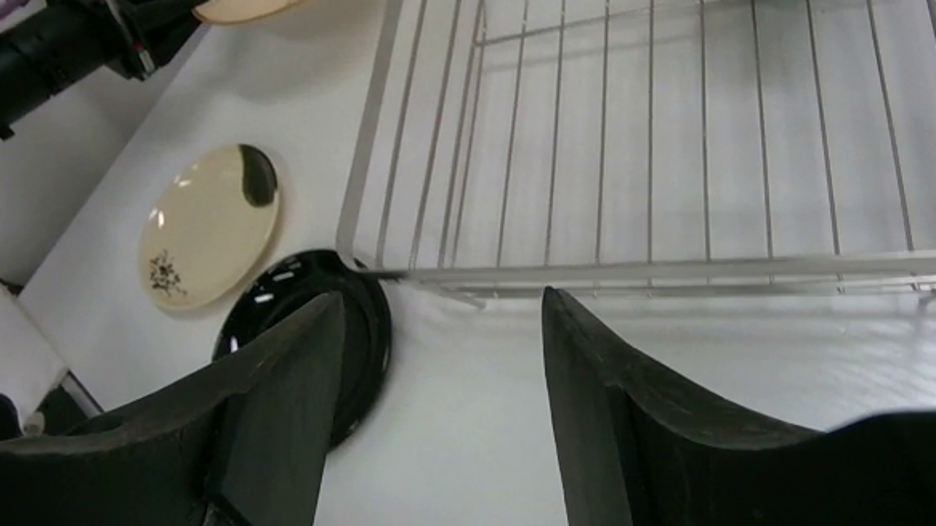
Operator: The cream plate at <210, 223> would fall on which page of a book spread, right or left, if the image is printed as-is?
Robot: left
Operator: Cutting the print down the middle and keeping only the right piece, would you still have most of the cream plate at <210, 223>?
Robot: no
